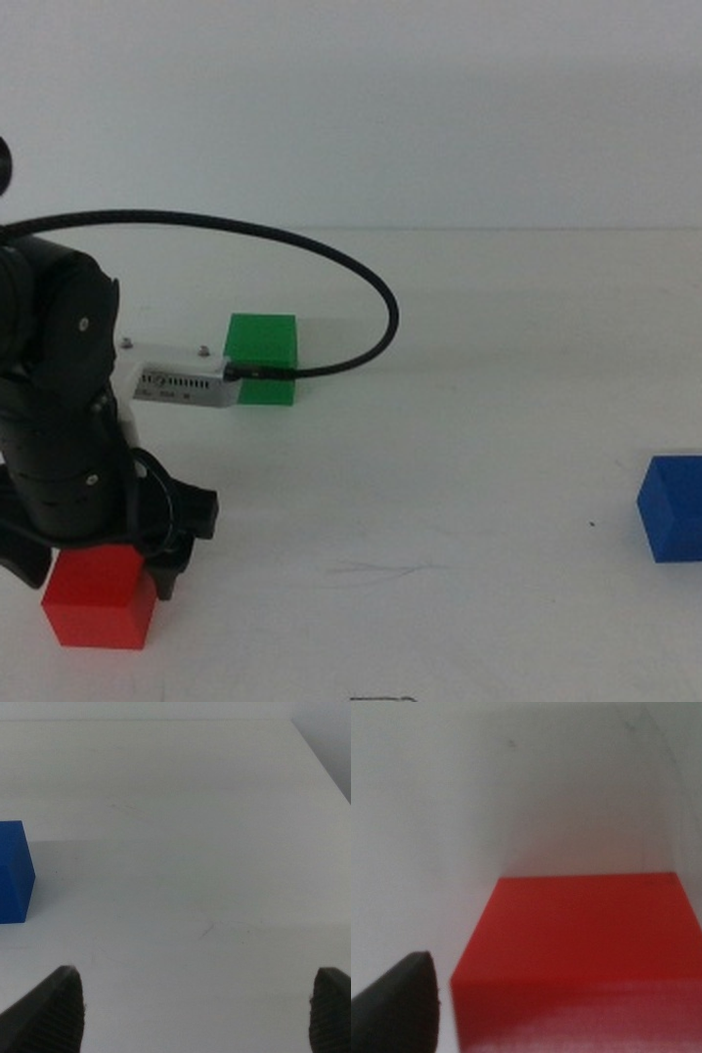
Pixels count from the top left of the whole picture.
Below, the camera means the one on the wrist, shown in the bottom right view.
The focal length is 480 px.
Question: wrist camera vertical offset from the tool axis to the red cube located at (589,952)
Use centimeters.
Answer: Up 1.4 cm.

